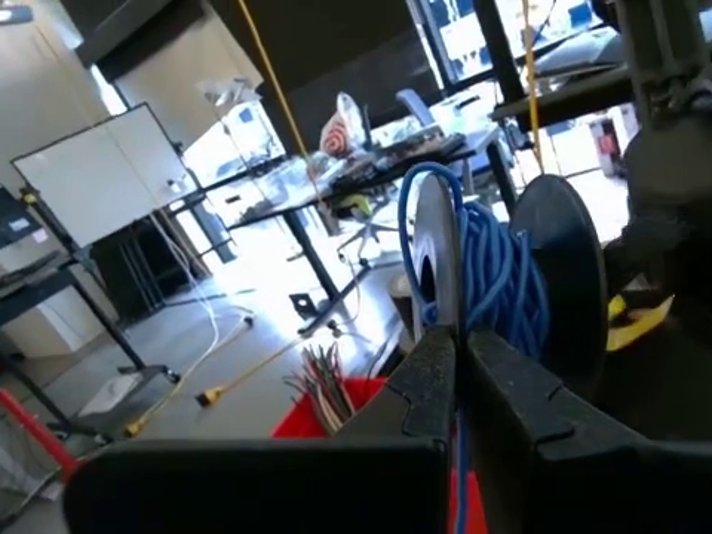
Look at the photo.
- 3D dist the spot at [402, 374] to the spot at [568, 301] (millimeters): 59
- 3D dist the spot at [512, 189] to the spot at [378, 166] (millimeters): 619
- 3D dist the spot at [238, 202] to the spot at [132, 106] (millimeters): 2007
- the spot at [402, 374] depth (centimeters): 7.8
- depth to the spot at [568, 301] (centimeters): 11.4
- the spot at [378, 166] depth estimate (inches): 87.4
